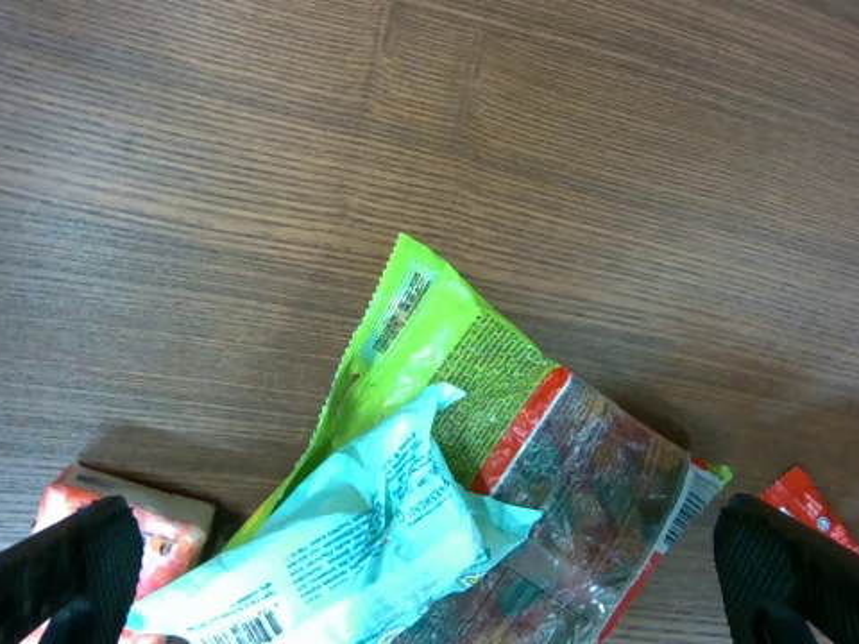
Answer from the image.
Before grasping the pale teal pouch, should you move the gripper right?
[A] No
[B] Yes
A

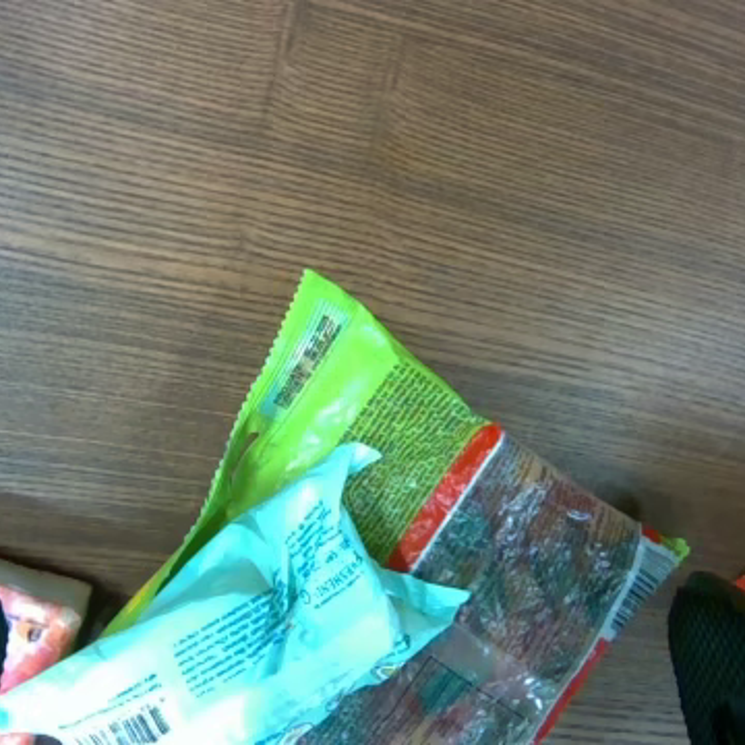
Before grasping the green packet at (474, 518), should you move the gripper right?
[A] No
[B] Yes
B

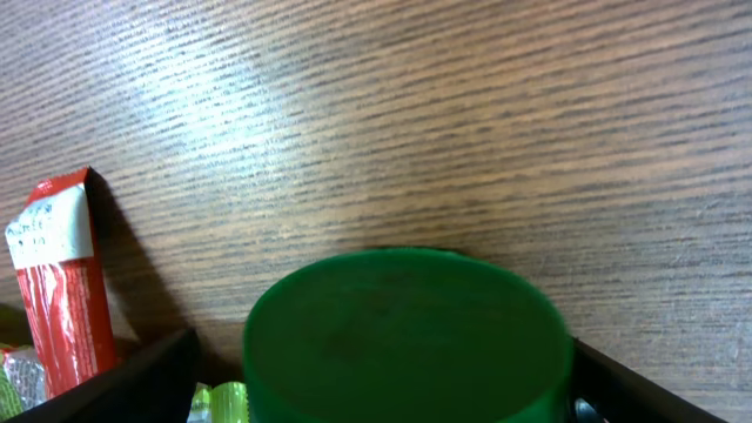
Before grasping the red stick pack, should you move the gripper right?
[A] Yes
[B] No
B

